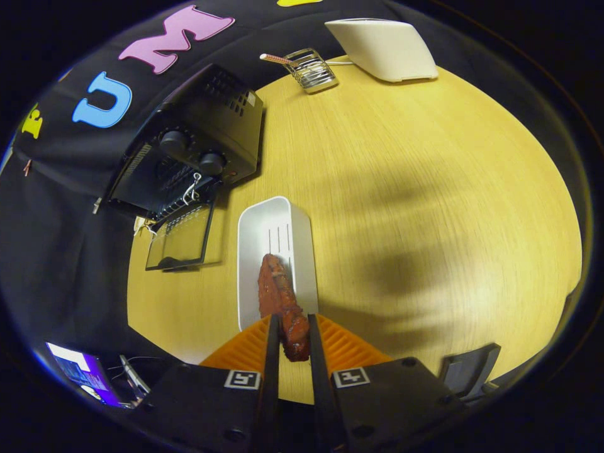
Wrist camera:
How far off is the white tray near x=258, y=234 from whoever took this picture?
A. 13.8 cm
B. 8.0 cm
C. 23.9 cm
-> C.
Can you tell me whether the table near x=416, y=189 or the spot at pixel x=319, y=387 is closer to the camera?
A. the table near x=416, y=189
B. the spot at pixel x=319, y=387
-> B.
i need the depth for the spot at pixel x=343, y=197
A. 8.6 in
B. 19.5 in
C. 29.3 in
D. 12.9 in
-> A.
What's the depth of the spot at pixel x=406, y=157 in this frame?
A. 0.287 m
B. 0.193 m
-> B.
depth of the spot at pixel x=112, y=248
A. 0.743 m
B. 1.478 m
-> A.
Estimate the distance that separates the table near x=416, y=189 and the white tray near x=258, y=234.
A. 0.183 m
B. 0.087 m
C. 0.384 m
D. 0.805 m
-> A.
